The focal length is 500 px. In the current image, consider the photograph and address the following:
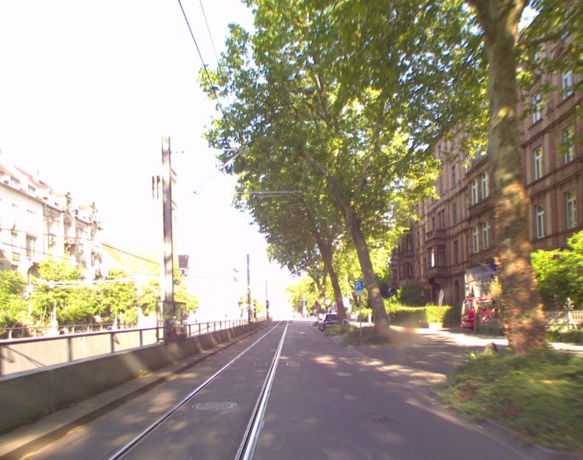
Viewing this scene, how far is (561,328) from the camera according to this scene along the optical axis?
18.4 m

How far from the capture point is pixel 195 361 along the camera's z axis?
1509cm

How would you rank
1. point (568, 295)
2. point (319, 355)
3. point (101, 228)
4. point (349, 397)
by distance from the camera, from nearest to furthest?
point (349, 397)
point (319, 355)
point (568, 295)
point (101, 228)

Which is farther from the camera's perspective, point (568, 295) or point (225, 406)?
point (568, 295)

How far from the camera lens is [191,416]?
22.9ft

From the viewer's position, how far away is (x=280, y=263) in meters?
64.9

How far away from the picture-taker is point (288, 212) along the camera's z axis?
1359 inches

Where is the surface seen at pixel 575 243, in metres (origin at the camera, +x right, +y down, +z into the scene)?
(9.56, 0.51, 17.06)

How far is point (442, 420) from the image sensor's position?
6.73 meters

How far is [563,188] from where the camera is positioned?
29976 mm

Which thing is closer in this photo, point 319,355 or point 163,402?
point 163,402

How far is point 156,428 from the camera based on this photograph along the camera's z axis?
632cm

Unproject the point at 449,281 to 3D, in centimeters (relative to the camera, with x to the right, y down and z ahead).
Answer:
(1565, 517, 4944)

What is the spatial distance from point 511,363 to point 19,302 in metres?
50.6

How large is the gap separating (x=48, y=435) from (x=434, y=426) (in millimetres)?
4909

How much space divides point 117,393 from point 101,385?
21.7 inches

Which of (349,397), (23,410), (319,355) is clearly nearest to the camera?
(23,410)

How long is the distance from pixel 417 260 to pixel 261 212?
1118 inches

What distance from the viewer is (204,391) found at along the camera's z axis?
9.42 metres

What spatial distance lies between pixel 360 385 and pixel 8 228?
2156 inches

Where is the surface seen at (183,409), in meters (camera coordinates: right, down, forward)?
(-1.78, 2.89, 7.74)

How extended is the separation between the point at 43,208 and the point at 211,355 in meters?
53.1

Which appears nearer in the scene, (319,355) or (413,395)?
(413,395)
